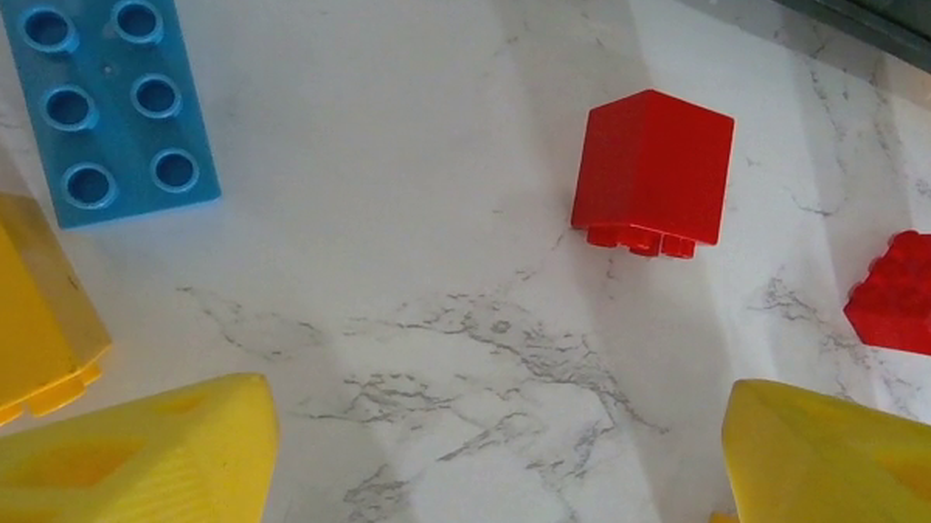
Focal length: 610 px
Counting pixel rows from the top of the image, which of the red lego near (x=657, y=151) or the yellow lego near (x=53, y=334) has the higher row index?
The yellow lego.

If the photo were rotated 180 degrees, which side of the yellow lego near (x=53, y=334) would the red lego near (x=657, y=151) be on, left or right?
Left.

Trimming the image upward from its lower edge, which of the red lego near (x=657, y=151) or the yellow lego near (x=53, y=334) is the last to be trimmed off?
The red lego.

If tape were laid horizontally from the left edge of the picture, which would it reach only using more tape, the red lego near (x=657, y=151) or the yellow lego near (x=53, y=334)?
The red lego.

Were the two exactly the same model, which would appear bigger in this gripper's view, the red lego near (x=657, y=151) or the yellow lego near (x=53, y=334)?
The yellow lego.

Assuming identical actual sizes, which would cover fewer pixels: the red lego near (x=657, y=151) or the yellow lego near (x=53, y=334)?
The red lego.

